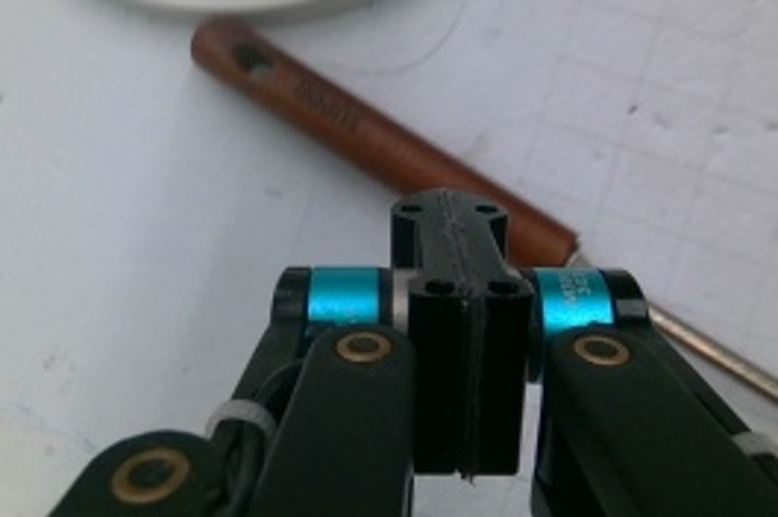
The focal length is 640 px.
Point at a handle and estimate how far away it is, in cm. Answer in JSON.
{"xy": [377, 133], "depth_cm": 17.6}
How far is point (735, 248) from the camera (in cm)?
17.8
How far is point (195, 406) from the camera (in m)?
0.190
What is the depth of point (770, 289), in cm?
17.5
